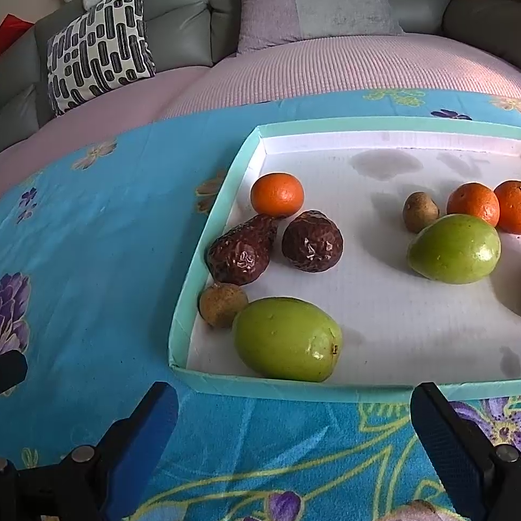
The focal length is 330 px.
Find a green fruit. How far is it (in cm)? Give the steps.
Pixel: (282, 336)
Endpoints: (233, 333), (341, 343)
Size in the image = sqrt((341 - 233)**2 + (343 - 333)**2) = 108 px
Actual size ~ 4.8 cm
Distance = focal length * actual size / size in the image = 330 * 4.8 / 108 = 14.7 cm
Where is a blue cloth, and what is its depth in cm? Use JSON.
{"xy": [277, 510], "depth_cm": 12.2}
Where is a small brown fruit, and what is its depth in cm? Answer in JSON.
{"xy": [420, 208], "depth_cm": 18.9}
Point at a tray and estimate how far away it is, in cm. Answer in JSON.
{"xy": [410, 329], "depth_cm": 16.5}
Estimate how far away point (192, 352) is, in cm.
16.8
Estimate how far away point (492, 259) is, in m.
0.150
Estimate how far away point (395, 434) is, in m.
0.136
